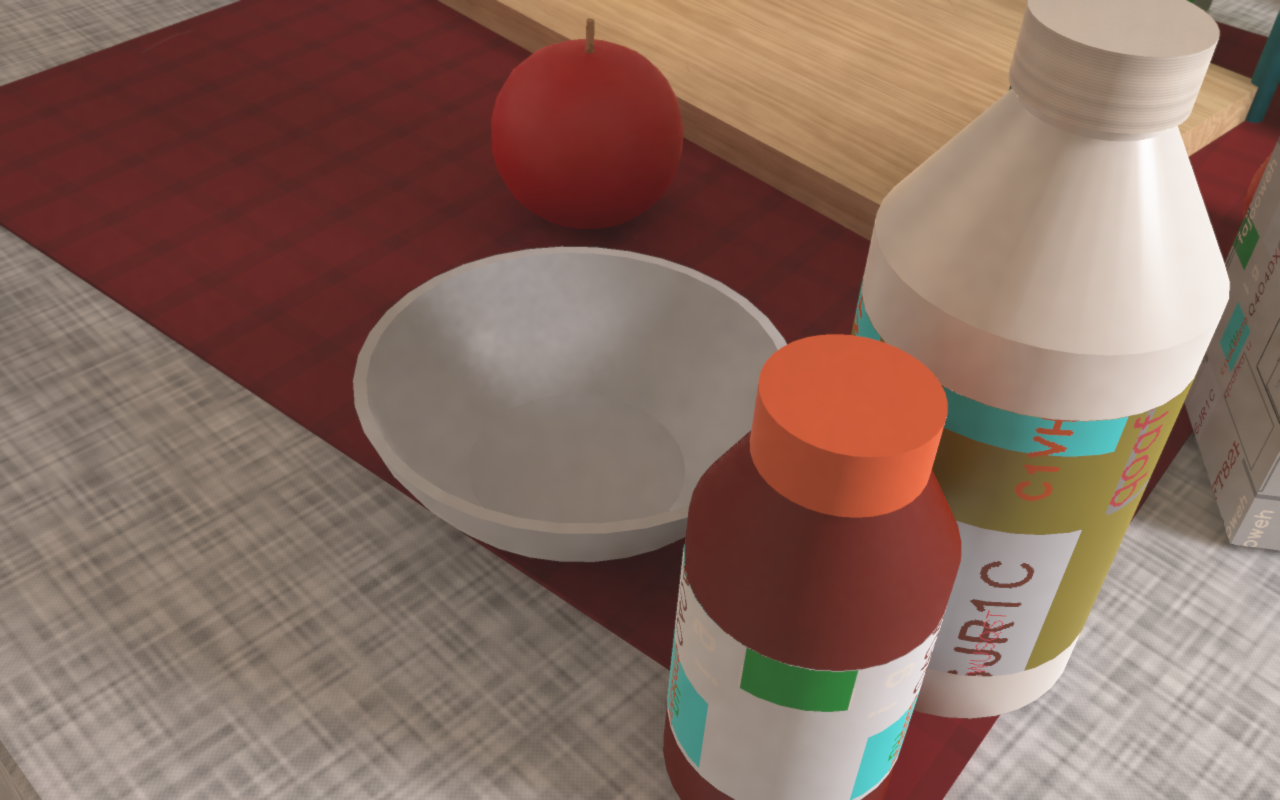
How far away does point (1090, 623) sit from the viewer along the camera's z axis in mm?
296

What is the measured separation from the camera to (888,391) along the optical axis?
198 mm

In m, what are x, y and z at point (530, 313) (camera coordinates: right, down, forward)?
(-0.030, -0.024, 0.339)

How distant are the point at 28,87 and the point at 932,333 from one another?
38.6 cm

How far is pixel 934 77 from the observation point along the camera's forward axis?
0.48 metres

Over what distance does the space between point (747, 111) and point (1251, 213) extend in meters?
0.18

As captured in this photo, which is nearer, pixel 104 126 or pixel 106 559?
pixel 106 559

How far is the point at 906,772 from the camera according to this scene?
26.0 centimetres

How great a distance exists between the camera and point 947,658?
0.26 meters

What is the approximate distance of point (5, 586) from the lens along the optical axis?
0.942ft

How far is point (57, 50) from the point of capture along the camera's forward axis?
0.49 meters

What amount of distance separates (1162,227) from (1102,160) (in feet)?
0.05

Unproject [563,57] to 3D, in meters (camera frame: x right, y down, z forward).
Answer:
(-0.023, -0.104, 0.379)

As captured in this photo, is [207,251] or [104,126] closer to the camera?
[207,251]

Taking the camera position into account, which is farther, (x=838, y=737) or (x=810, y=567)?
(x=838, y=737)

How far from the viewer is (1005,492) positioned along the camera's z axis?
227 millimetres

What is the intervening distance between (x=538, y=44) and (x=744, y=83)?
91 millimetres
